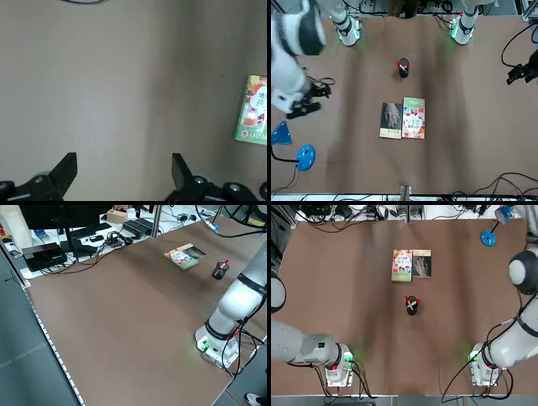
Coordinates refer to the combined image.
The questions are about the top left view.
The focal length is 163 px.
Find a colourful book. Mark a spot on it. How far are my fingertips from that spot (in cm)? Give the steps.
Where the fingertips would meet: at (125, 155), depth ≈ 15.6 cm
Colourful book: at (254, 109), depth ≈ 58.0 cm
Forward = object depth − fingertip depth = 58.0 − 15.6 = 42.4 cm
Right of the fingertips ≈ 44.4 cm
Down from the fingertips ≈ -2.8 cm
Distance = √(forward² + right² + down²) = √(42.4² + 44.4² + (-2.8)²) = 61.5 cm
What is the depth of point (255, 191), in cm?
62.9
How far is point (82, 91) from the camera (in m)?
0.578
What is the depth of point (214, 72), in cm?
57.5
